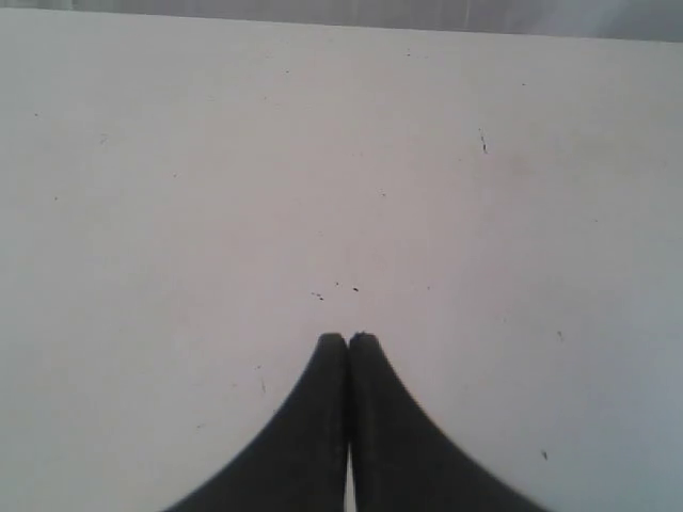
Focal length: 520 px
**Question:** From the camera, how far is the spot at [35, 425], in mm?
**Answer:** 252mm.

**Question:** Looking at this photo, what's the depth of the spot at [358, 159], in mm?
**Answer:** 434mm.

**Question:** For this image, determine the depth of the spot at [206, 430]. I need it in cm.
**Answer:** The spot at [206, 430] sits about 25.1cm away.

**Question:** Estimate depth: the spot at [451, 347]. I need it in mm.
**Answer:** Somewhere near 292mm.

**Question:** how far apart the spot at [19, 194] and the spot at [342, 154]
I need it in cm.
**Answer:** Roughly 24.3cm in a straight line.

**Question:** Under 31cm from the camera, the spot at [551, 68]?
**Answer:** nope

